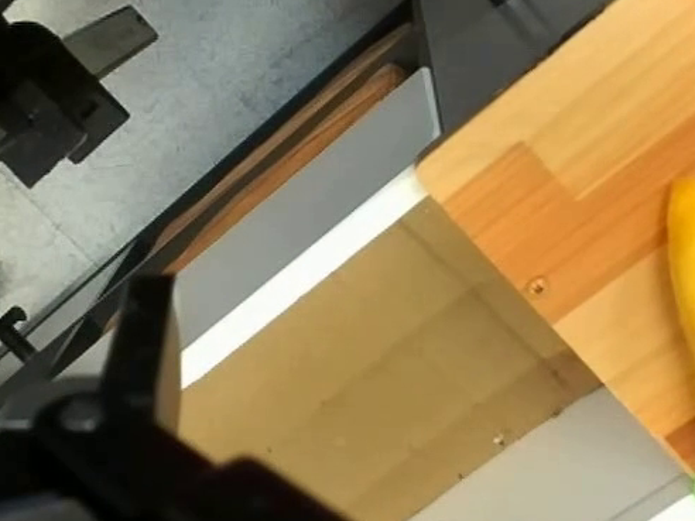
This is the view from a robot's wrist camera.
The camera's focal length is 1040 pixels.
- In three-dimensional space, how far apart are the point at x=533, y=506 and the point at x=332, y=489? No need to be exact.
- About 11 cm
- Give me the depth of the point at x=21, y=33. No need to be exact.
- About 29 cm
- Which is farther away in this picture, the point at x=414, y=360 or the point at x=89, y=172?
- The point at x=89, y=172
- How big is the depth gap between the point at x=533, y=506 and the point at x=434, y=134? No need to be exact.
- About 8 cm
